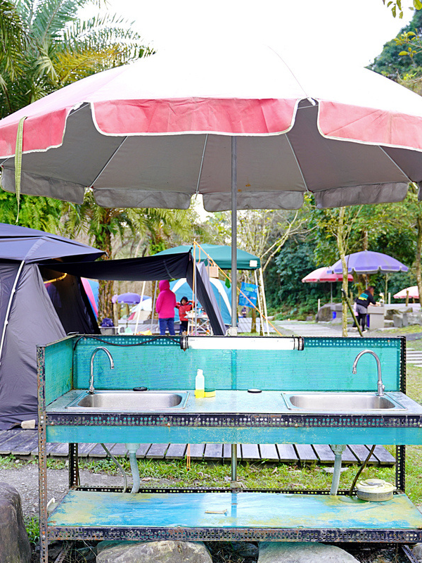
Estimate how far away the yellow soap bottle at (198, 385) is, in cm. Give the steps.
Edges: (199, 369), (199, 398)
Physical size ≈ 18.1 cm
Apparent size = 398 - 369 = 29 px
Focal length ≈ 540 px
Distance = focal length × physical size / apparent size = 540 × 18.1 / 29 = 337.0 cm
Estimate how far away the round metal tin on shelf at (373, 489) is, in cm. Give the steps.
Edges: (356, 488), (394, 488)
Physical size ≈ 24.2 cm
Apparent size = 394 - 356 = 38 px
Distance = focal length × physical size / apparent size = 540 × 24.2 / 38 = 343.9 cm
